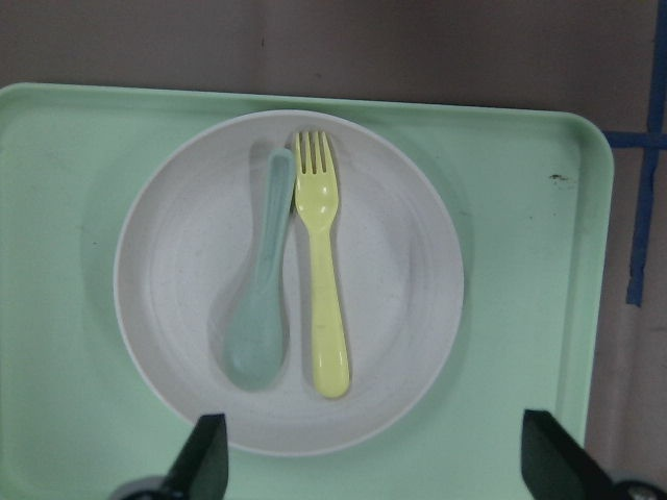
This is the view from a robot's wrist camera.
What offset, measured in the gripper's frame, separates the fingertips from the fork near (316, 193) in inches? Left 1.0 inches, then up 3.1 inches, then forward 5.3 inches
